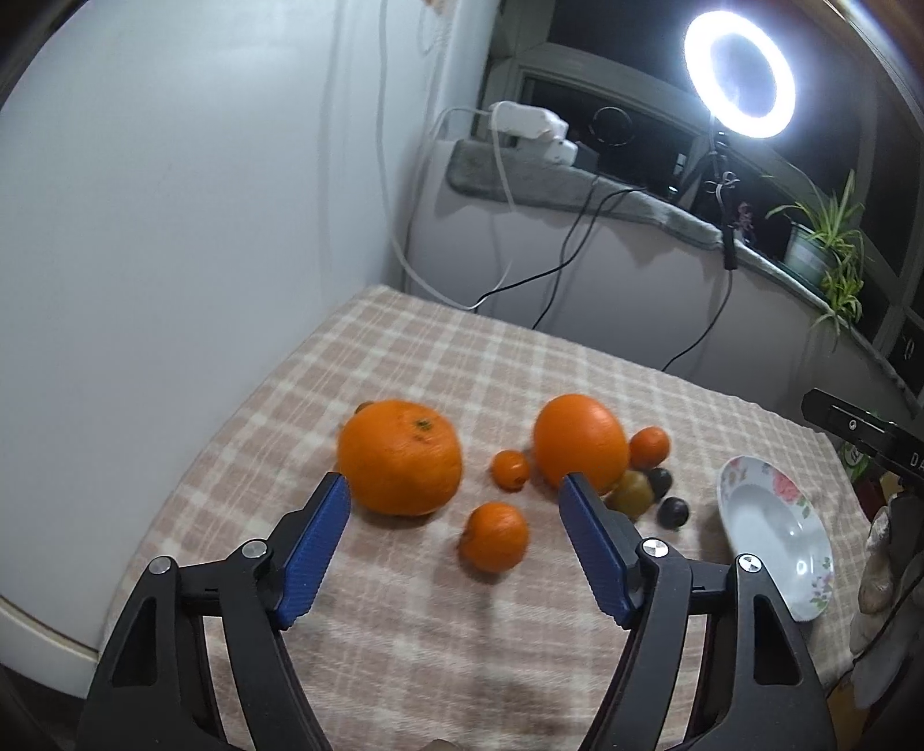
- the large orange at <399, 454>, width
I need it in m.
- I'd estimate 0.069 m.
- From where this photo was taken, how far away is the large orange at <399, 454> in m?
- It's 0.177 m away.
